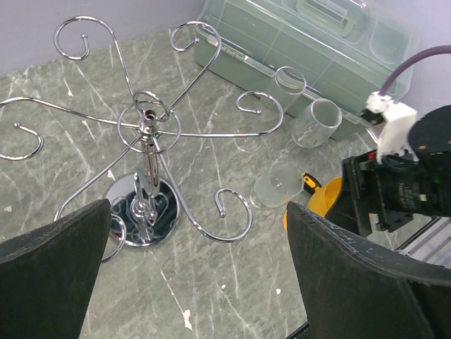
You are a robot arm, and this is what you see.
Query: How far is the cup at 317,123 from where the picture was taken?
Result: 0.507 metres
Query: What's the physical length of the cup at 317,123?
Result: 0.096 metres
Query: is the cup at 317,123 over 0.1 metres wide
Return a boolean.
Result: false
